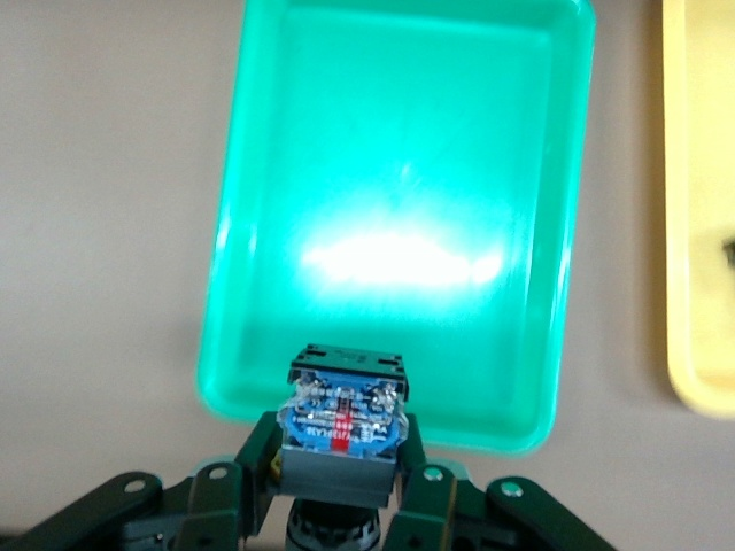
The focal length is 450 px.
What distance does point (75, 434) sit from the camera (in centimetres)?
33.8

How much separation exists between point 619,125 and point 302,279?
10.55 inches

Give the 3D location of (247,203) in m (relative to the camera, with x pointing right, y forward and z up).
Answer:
(-0.092, 0.333, 0.055)

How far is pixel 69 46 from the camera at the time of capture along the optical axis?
0.350 metres

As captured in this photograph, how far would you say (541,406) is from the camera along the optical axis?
1.024 feet

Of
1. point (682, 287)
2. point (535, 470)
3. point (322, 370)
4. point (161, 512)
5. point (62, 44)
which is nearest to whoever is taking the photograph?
point (161, 512)

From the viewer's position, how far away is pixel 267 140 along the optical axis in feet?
1.121

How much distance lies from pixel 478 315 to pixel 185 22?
0.324 m

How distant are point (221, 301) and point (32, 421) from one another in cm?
18.1

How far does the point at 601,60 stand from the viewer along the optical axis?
338 millimetres

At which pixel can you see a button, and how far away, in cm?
(341, 419), 13.4 cm

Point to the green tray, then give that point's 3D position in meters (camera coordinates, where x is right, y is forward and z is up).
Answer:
[224, 287], at (-0.105, 0.320, -0.007)

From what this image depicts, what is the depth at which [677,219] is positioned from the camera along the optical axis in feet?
1.007

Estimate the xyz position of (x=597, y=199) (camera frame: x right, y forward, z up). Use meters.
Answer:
(0.172, 0.334, 0.059)

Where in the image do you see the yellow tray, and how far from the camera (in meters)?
[689, 229], 0.330 meters

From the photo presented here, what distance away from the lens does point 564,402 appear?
12.97 inches

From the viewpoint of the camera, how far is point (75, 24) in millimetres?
350

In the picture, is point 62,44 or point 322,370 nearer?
point 322,370

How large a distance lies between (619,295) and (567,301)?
0.039 m

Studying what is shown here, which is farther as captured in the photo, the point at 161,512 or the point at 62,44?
the point at 62,44
